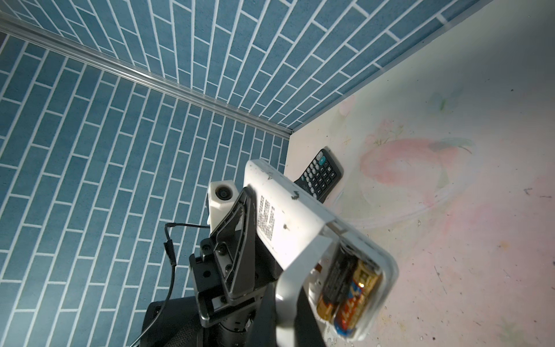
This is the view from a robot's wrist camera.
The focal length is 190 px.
distance camera the batteries near (x=350, y=288)
a. 7.9 in
b. 1.7 in
c. 3.7 in
c

Please report the distance between the lens and point (x=399, y=218).
a. 12.1 in
b. 4.0 in
c. 7.0 in
a

So how far away from us is the thin white battery cover near (x=290, y=282) in this picture?
a. 14.2 in
b. 6.5 in
c. 2.9 in
c

Looking at this photo, would you say point (x=194, y=52) is nearer to the camera than point (x=376, y=202)?
a. No
b. Yes
a

What's the distance between point (x=375, y=36) and the thin white battery cover near (x=290, y=282)?
a. 8.5 in
b. 1.8 in
c. 18.1 in
d. 4.0 in
c

Which is at less depth: point (x=230, y=54) or point (x=445, y=302)?
a. point (x=230, y=54)
b. point (x=445, y=302)
b

